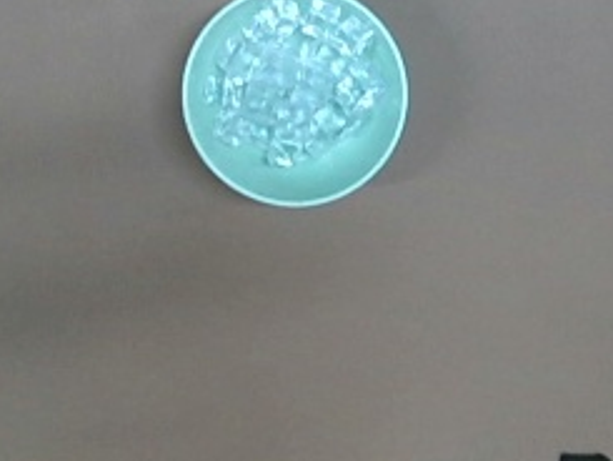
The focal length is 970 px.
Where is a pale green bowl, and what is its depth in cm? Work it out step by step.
Pixel: (336, 174)
Opposite edges: (183, 95), (406, 95)
Apparent size = 406 - 183 = 223 px
Physical size ≈ 13.7 cm
Depth = focal length × physical size / apparent size = 970 × 13.7 / 223 = 59.6 cm
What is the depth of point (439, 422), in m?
0.676
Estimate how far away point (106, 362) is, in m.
0.661
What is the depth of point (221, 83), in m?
0.608
